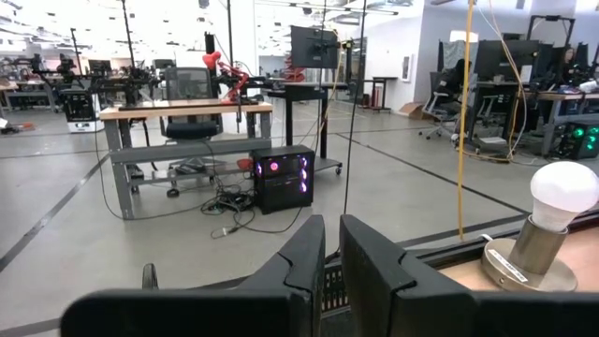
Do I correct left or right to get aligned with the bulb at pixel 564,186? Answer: right
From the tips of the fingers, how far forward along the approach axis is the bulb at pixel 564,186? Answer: around 8 in
